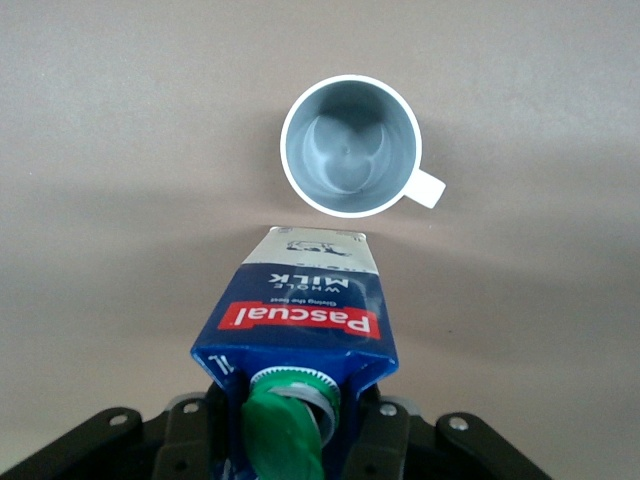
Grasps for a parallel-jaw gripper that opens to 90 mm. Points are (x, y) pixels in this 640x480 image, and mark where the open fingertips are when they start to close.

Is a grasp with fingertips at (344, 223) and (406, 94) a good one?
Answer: Yes

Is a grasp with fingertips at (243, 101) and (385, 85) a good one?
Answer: No

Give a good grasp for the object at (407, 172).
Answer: [[360, 73], [372, 216]]

